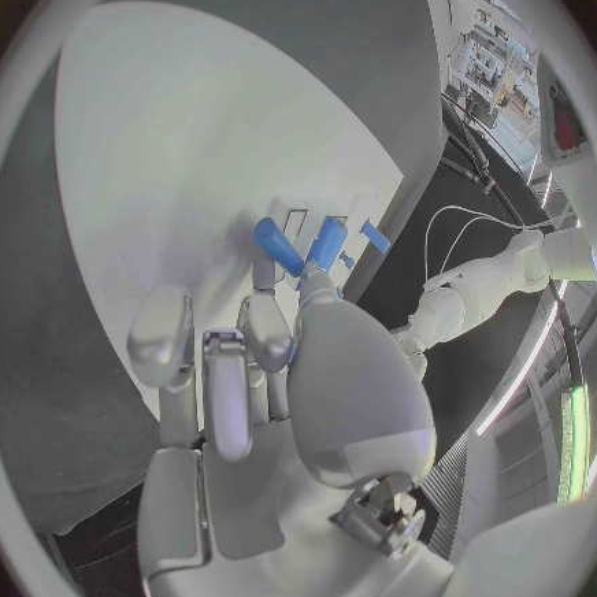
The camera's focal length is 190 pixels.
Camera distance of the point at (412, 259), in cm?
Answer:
66.8 centimeters
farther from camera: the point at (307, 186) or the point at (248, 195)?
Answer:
the point at (307, 186)
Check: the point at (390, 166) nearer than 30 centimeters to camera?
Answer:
yes
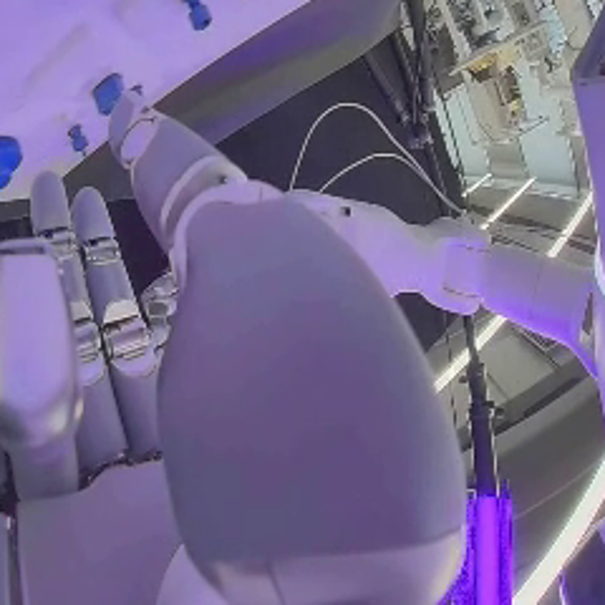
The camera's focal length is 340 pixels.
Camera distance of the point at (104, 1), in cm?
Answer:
13.0 centimeters
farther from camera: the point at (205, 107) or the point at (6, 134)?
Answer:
the point at (205, 107)
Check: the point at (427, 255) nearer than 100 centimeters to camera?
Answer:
yes
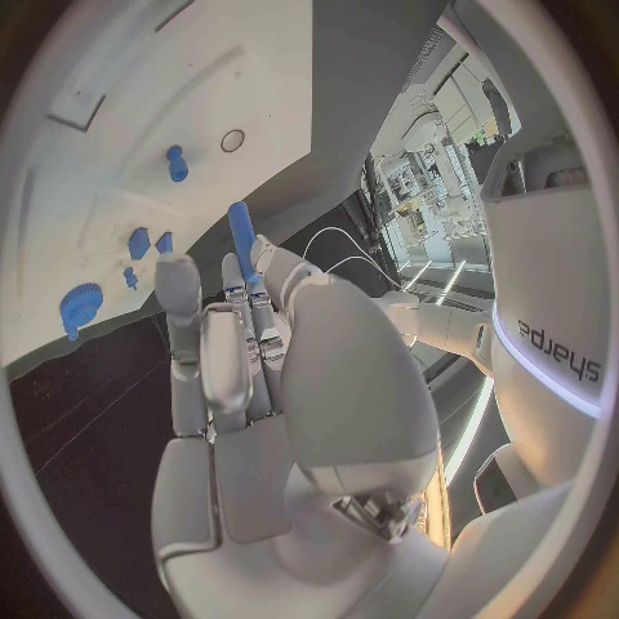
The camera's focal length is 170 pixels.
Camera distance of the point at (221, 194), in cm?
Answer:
18.1 centimeters
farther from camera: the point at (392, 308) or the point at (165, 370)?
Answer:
the point at (165, 370)
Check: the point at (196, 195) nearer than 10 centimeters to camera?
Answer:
no
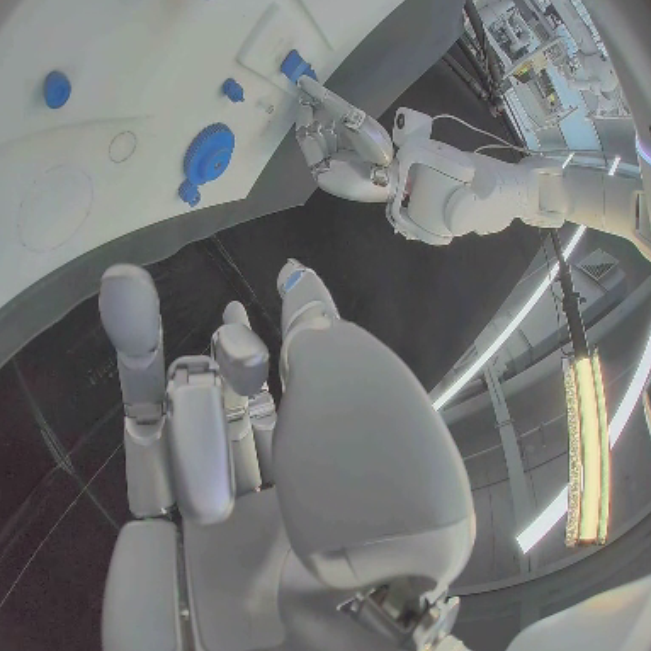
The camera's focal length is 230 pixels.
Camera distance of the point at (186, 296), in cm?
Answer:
72.8 centimeters
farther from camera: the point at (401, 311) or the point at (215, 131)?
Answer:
the point at (401, 311)
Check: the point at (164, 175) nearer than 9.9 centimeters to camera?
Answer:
no
